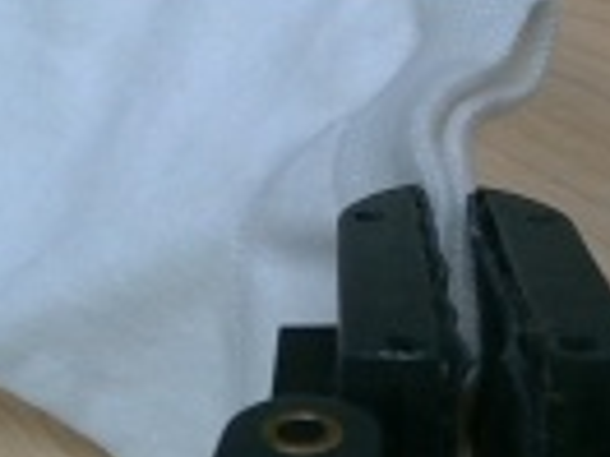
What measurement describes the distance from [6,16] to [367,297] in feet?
0.404

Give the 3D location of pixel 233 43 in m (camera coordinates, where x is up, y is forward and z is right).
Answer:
(0.031, 0.168, -0.012)

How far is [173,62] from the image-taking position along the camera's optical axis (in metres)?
0.171

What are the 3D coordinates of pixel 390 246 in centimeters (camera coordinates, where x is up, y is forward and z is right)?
(-0.2, 9.2, 0.8)

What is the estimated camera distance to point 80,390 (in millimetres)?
144

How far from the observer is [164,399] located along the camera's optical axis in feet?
0.456

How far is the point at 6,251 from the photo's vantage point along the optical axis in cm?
16.4

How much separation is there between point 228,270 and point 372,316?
2.54 inches

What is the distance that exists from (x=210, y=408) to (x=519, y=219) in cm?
5.7

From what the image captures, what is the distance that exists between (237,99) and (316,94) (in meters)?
0.015

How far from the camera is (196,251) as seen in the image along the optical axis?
148mm

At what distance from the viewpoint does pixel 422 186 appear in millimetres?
110

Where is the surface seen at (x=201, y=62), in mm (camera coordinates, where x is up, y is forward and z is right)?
(28, 169, -17)

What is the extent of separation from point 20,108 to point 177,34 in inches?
1.18

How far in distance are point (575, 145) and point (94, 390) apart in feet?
0.278

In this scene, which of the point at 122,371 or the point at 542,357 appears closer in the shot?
the point at 542,357

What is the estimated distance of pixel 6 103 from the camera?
176 millimetres

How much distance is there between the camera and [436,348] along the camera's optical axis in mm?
76

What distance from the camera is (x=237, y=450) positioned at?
0.068 m

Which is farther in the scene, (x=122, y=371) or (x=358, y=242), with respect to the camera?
(x=122, y=371)
